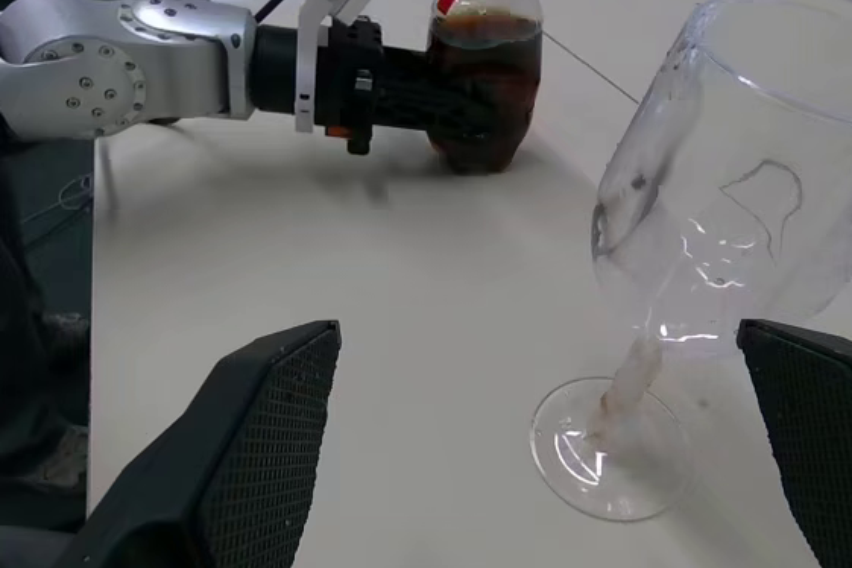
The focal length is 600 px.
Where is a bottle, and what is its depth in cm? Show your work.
Pixel: (488, 17)
Opposite edges: (429, 46), (541, 46)
Apparent size = 541 - 429 = 112 px
Real size ≈ 6.4 cm
Depth = focal length × real size / apparent size = 600 × 6.4 / 112 = 34.3 cm
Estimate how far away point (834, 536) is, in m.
0.08
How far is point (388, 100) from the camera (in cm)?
33.1
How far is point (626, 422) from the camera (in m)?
0.26
